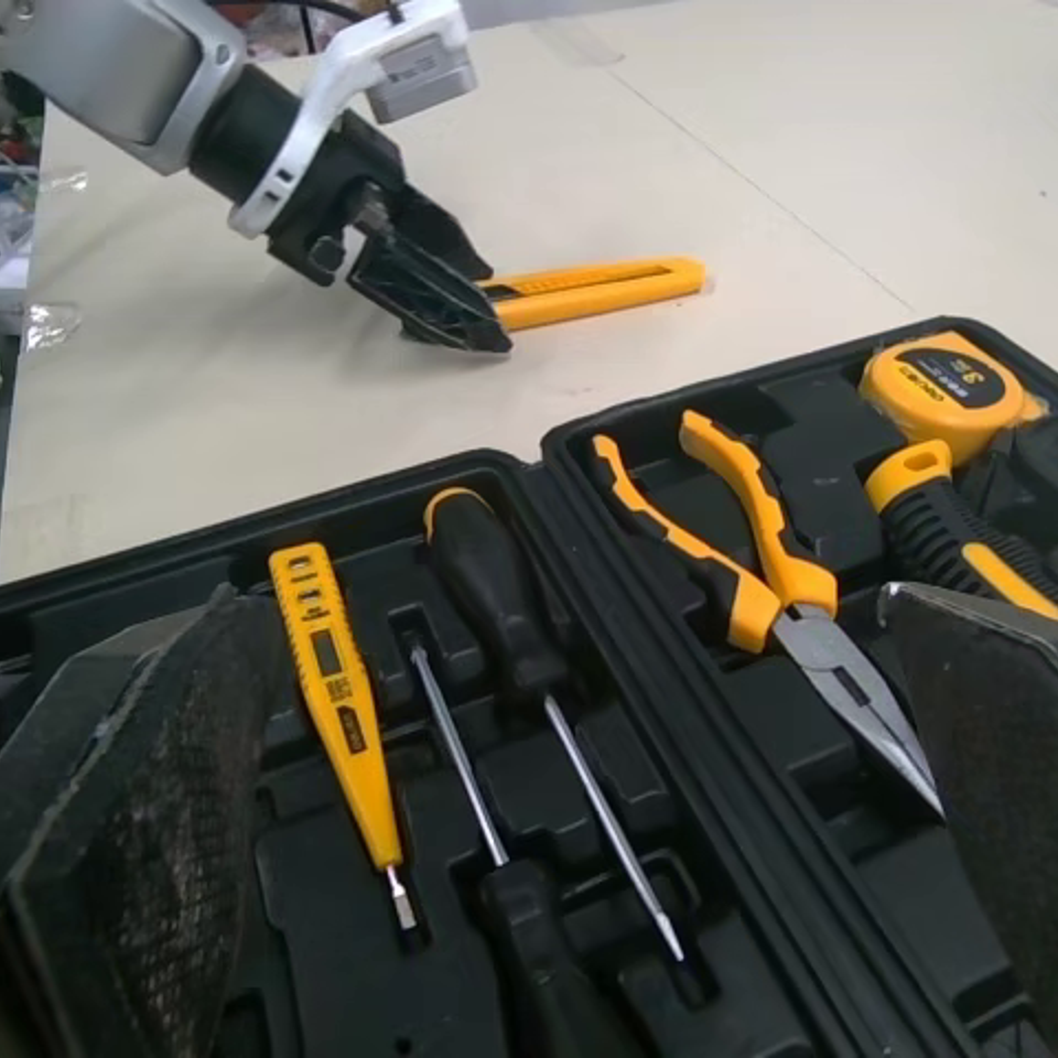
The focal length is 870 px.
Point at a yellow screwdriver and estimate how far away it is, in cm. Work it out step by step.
Position in the image: (336, 684)
Edge pixels: (324, 747), (377, 730)
Size in the image = sqrt((377 - 324)^2 + (747 - 730)^2) = 56 px
Physical size: about 1.4 cm
Distance from the camera = focal length * physical size / size in the image = 870 * 1.4 / 56 = 21.8 cm
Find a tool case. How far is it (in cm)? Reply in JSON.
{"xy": [810, 882], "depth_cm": 18.8}
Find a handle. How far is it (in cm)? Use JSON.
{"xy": [741, 596], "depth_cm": 24.3}
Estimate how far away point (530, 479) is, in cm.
28.2
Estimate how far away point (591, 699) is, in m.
0.235
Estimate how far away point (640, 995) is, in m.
0.179
